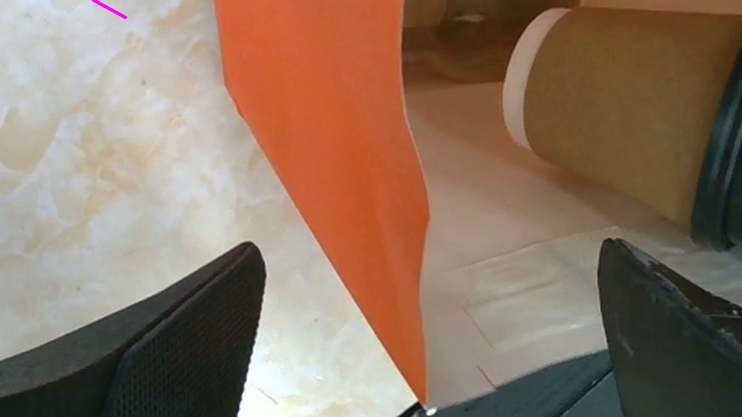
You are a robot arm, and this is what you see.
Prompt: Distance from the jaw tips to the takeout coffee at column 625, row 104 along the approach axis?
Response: The takeout coffee at column 625, row 104 lies ahead of the gripper tips, along the gripper axis, by 83 millimetres.

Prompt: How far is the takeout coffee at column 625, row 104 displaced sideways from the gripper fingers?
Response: For the fingers to line up with the takeout coffee at column 625, row 104, the hand should shift 68 millimetres right.

